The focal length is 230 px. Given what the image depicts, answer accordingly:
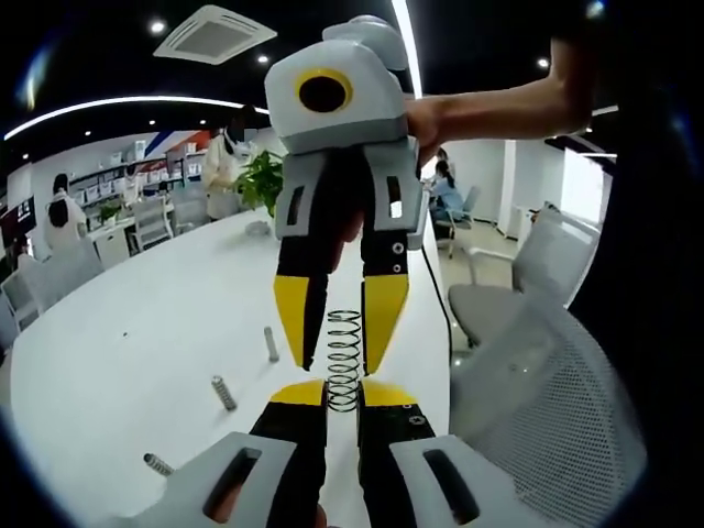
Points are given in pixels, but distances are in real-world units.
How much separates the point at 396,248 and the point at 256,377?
0.907 ft

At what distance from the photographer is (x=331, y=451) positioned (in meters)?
0.193

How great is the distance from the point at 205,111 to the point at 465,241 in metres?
6.446

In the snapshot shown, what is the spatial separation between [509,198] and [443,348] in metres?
4.594

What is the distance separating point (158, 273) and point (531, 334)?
0.899m

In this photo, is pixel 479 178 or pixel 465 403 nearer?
pixel 465 403

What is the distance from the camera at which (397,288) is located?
0.103m

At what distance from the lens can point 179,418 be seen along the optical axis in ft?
0.641

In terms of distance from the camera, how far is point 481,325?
79.9 cm

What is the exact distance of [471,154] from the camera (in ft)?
13.667

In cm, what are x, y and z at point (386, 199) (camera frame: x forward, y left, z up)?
(11.4, -2.1, 3.8)

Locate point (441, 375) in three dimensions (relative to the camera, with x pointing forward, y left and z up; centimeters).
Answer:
(28.8, -13.5, -14.4)

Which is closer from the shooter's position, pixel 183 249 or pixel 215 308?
pixel 215 308

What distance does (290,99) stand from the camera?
91mm

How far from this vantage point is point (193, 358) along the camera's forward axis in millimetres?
296

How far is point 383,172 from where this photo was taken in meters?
0.118

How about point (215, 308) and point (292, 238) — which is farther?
point (215, 308)

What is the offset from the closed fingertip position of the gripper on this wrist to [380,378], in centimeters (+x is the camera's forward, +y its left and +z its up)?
(17.2, -4.1, -8.2)

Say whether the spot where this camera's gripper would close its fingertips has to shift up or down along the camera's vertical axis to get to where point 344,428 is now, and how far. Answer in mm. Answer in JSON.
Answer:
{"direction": "down", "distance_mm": 115}

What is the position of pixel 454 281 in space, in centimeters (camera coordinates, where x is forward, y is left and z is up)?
(229.3, -115.6, -7.0)

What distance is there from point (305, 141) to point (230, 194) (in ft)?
5.013

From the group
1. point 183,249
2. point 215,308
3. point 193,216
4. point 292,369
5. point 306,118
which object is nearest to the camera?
point 306,118

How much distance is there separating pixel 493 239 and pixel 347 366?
442.7 cm

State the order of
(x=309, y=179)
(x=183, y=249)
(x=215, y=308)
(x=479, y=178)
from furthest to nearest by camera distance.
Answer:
(x=479, y=178) > (x=183, y=249) > (x=215, y=308) > (x=309, y=179)

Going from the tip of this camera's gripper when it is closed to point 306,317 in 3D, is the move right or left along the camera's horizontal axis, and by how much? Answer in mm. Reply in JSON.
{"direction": "left", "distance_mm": 23}

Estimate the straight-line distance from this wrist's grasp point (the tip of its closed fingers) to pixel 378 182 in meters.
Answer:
0.109

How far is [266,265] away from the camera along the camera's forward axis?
0.626 meters
